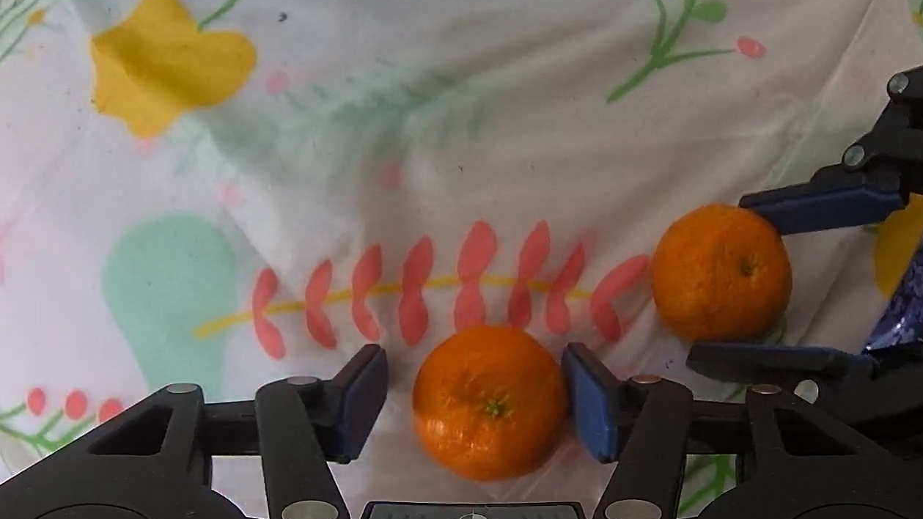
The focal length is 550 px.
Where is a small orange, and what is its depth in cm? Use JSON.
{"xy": [491, 391], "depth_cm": 13.0}
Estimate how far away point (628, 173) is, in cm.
17.8
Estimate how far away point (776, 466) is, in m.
0.064
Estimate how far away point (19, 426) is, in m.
0.152
